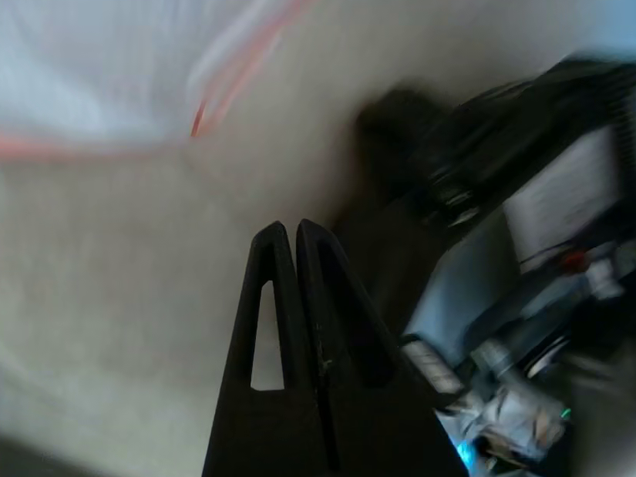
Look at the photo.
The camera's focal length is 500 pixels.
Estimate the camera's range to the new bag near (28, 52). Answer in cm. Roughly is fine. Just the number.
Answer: 30
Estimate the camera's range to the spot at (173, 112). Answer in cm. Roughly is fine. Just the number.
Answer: 42
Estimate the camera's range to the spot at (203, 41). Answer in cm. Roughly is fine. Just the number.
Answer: 44
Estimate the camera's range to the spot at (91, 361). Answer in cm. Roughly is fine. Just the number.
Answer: 55
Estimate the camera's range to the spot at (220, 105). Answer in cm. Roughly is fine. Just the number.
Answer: 52
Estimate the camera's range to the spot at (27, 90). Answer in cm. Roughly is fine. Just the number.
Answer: 31
